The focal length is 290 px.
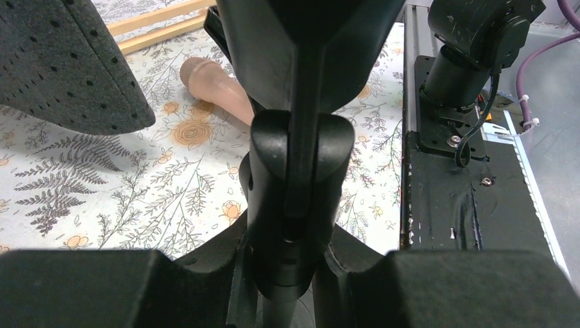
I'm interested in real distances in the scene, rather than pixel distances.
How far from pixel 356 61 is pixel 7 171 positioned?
0.376 metres

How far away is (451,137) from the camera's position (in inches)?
12.99

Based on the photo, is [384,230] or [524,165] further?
[524,165]

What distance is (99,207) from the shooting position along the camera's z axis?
268 millimetres

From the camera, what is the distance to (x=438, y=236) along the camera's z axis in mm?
259

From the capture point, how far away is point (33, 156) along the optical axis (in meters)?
0.303

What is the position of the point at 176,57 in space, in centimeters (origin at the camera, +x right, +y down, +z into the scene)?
(-17.1, -16.4, 43.6)

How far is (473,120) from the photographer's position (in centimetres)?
35.0

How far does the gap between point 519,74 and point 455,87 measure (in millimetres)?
172

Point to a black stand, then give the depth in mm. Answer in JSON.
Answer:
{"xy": [299, 170], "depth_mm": 59}

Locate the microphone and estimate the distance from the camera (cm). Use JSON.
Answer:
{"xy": [215, 85], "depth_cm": 33.1}

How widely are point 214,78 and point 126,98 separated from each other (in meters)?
0.118

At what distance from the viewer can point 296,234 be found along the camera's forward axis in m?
0.071

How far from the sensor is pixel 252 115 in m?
0.322

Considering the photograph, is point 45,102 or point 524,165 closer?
point 45,102

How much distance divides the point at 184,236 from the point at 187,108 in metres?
0.173

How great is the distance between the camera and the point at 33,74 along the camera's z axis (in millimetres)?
226

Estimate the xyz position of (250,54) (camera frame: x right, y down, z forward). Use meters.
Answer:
(-0.009, -0.024, 0.063)
